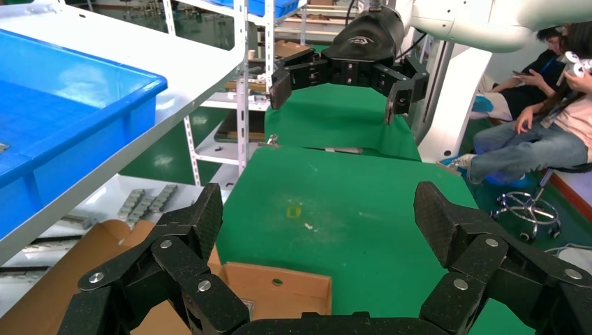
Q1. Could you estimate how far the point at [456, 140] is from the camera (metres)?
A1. 1.87 m

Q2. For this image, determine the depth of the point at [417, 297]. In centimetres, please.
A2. 52 cm

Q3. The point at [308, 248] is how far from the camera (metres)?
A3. 0.60 m

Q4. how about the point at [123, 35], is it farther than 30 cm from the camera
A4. yes

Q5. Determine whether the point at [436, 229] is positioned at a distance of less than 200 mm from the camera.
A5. yes

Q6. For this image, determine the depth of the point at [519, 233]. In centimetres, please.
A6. 182 cm

